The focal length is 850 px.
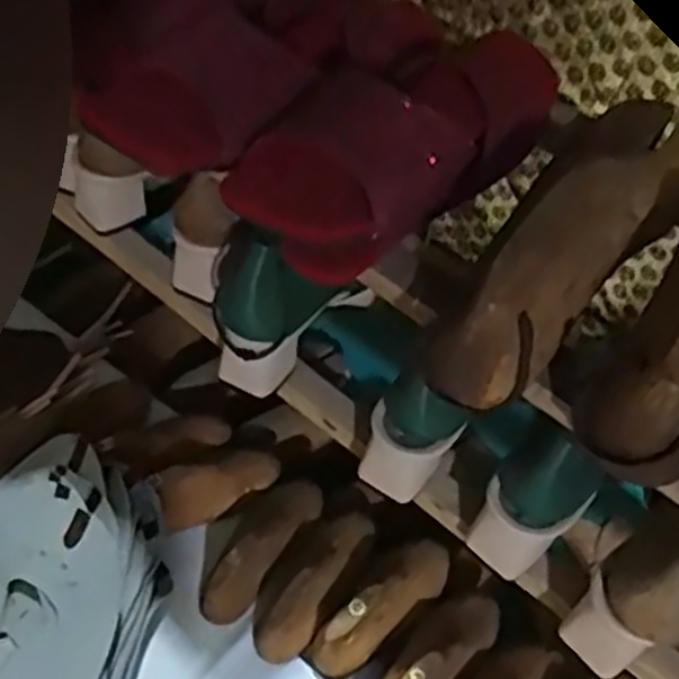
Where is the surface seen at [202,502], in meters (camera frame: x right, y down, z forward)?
(-0.111, 0.133, 0.688)

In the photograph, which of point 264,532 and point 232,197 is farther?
point 264,532

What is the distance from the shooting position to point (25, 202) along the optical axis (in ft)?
2.763

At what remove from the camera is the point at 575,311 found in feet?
1.410

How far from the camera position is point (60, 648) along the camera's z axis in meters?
0.567

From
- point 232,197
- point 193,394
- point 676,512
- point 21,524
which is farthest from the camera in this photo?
point 193,394

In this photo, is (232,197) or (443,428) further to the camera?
(443,428)

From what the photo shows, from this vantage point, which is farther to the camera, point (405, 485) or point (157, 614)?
point (157, 614)

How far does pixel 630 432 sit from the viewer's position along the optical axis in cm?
37.7

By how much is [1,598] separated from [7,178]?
397mm

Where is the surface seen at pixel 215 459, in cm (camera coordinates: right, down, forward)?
(-10.4, 10.2, 71.5)

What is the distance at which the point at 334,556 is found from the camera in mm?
658

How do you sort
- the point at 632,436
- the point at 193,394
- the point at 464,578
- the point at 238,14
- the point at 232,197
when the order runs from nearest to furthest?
the point at 632,436
the point at 232,197
the point at 238,14
the point at 464,578
the point at 193,394

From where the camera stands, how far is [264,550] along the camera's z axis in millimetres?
648

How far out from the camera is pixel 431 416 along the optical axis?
0.555 meters

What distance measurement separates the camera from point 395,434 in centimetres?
56.9

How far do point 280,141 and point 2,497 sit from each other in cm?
36.5

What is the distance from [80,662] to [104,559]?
0.224 ft

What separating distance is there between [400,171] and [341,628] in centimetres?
33.8

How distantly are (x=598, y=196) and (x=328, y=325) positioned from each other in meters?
0.586

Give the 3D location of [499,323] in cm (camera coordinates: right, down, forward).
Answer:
(7.4, -0.7, 39.3)

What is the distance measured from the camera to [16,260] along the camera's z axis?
2.929ft

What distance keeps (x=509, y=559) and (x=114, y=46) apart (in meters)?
0.432
